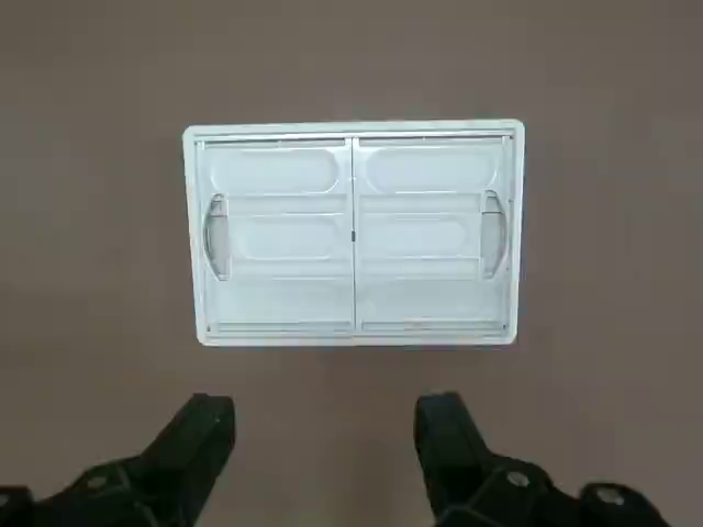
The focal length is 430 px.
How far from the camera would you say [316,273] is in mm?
553

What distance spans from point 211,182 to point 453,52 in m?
0.350

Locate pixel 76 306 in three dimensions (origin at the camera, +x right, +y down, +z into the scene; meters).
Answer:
(-0.395, 0.055, 0.598)

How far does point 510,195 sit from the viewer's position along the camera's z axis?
1.737ft

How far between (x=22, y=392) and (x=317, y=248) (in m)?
0.489

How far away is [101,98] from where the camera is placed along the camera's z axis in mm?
558

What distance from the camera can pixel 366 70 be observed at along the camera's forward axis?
21.52 inches

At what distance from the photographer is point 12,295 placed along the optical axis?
1.966 ft

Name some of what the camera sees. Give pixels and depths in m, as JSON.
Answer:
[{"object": "box", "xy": [354, 233], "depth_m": 0.544}]

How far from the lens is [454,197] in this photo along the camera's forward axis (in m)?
0.534

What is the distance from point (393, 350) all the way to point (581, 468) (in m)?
0.326

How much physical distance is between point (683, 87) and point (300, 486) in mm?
751

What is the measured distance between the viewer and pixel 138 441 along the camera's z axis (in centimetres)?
62.3

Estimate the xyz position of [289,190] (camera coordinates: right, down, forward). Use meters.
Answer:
(-0.083, -0.098, 0.538)

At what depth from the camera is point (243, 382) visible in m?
0.606
